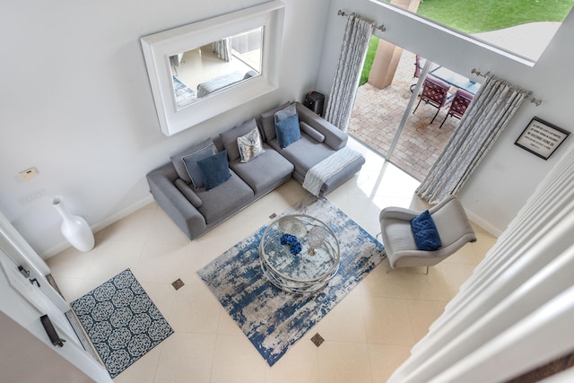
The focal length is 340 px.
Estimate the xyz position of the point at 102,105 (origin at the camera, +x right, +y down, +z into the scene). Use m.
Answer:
(-2.07, -0.97, 3.84)

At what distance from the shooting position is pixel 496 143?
15.2ft

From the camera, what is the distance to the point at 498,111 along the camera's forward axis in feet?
14.3

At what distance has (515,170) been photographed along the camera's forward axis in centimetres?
464

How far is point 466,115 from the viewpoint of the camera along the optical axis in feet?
15.3

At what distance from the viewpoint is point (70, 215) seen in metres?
4.15

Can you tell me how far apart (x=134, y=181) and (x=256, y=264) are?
2035mm

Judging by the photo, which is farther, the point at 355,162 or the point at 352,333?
the point at 355,162

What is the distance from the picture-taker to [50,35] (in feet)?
10.2

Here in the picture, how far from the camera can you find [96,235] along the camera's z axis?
471 centimetres

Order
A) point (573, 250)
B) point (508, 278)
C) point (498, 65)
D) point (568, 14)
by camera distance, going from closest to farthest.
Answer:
1. point (573, 250)
2. point (508, 278)
3. point (568, 14)
4. point (498, 65)

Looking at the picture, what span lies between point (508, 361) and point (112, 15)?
4.05m

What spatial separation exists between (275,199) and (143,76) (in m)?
2.53

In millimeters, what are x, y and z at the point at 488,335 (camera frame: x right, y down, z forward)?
(387, 278, 659)

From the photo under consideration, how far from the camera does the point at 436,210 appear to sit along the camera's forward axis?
4.58 m

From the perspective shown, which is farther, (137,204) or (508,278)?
(137,204)

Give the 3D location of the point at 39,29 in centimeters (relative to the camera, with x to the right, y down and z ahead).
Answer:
(-219, -144, 304)

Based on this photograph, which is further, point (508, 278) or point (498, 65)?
point (498, 65)

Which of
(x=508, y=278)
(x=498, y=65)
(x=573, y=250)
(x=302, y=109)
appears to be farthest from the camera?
(x=302, y=109)

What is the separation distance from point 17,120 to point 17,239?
1275mm

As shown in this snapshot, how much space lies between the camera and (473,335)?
69cm

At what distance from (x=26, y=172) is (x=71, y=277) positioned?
1.41 meters

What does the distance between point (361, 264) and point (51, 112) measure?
4081 mm
